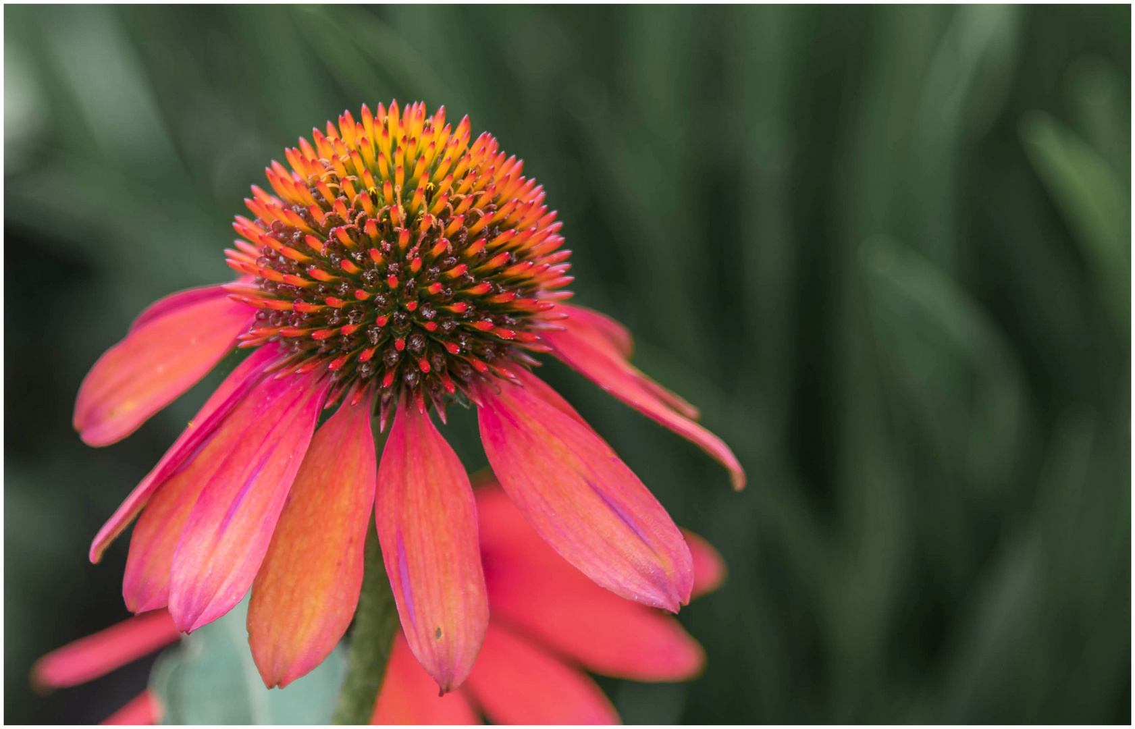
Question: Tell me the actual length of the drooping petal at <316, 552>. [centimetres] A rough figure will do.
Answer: The overall length of the drooping petal at <316, 552> works out to 3 cm.

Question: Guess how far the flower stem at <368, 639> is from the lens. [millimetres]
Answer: The distance from the camera to the flower stem at <368, 639> is 122 mm.

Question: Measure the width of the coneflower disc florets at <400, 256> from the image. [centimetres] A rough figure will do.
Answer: The span of the coneflower disc florets at <400, 256> from edge to edge is 4 cm.

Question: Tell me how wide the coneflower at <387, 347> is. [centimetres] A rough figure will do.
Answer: From the image, the width of the coneflower at <387, 347> is estimated at 6 cm.

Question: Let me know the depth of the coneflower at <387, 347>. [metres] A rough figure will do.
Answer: The coneflower at <387, 347> is at a depth of 0.13 m.

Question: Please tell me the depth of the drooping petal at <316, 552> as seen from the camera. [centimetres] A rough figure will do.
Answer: The depth of the drooping petal at <316, 552> is 12 cm.

